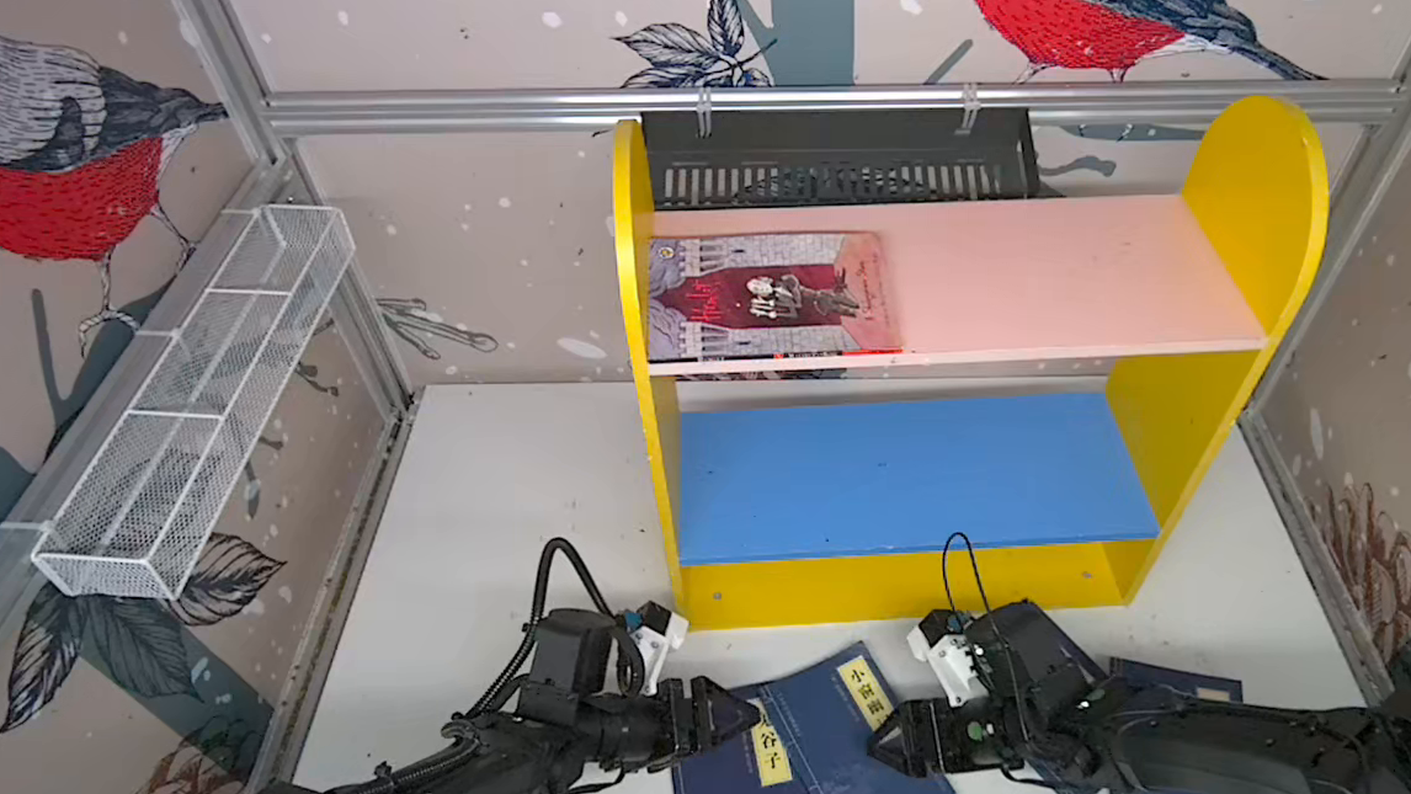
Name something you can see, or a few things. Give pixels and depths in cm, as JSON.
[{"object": "red illustrated book", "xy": [714, 297], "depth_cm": 72.1}, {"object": "yellow shelf with coloured boards", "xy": [1065, 372], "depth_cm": 125.6}, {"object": "white wire mesh basket", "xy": [238, 328], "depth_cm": 85.7}]
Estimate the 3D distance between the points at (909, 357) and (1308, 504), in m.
0.744
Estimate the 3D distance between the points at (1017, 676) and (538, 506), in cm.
63.5
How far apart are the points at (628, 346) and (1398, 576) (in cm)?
87.2
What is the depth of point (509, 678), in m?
0.720
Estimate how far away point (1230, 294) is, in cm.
73.9
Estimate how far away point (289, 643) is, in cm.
102.6
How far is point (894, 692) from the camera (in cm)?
93.1
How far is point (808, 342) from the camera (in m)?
0.691
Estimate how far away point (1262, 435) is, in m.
1.235
